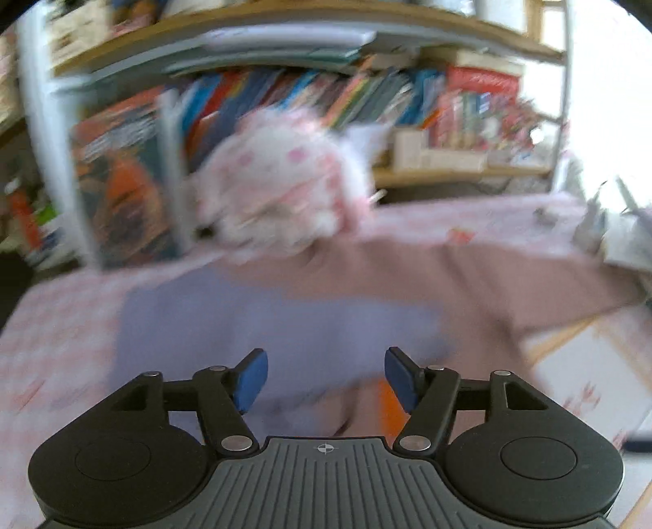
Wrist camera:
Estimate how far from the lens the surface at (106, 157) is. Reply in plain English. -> Measured from the camera, the surface at (106, 157) is 305 mm away.
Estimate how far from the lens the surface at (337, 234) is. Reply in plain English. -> Measured from the camera, the surface at (337, 234) is 392 mm away.
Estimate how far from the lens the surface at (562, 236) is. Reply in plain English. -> Measured from the camera, the surface at (562, 236) is 387 mm away.
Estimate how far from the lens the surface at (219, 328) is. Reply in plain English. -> Measured from the camera, the surface at (219, 328) is 268 mm away.
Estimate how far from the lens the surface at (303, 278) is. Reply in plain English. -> Measured from the camera, the surface at (303, 278) is 323 mm away.
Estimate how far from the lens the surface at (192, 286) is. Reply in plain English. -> Measured from the camera, the surface at (192, 286) is 318 mm away.
